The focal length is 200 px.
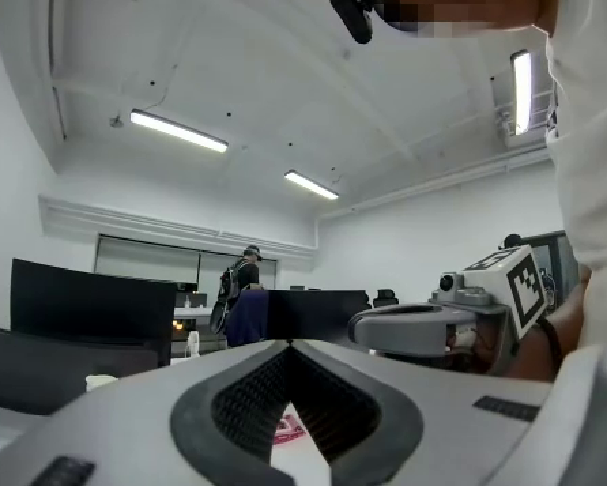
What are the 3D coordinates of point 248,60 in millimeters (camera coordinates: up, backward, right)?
(1983, -1714, -566)

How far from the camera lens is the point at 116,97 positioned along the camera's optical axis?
160.4 cm

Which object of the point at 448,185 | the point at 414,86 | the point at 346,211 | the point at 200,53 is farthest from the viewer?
the point at 346,211

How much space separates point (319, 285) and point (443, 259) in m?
2.63

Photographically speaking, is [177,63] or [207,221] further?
[207,221]

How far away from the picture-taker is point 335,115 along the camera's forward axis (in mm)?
2561

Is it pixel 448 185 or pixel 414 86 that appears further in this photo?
pixel 448 185

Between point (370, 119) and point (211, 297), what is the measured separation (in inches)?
161.11

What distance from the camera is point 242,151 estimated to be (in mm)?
3186

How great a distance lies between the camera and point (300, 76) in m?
1.97

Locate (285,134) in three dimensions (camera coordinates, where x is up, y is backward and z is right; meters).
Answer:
(1.671, -2.895, -0.265)

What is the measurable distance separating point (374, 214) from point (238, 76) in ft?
11.03

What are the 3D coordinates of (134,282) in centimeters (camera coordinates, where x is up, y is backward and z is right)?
(-15.1, -60.6, -61.4)

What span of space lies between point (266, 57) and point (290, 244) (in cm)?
331.7

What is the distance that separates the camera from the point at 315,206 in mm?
5247

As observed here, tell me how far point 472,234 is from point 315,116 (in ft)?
9.86

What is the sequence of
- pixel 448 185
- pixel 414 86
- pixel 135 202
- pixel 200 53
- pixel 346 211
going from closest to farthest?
pixel 200 53, pixel 414 86, pixel 135 202, pixel 448 185, pixel 346 211

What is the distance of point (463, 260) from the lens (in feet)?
9.24

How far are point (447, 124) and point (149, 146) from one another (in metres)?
4.76

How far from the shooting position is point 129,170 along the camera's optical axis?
256.6 cm

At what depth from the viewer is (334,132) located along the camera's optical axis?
2.89 metres

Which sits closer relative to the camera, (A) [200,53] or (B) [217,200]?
(A) [200,53]

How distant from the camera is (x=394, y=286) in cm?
353.8
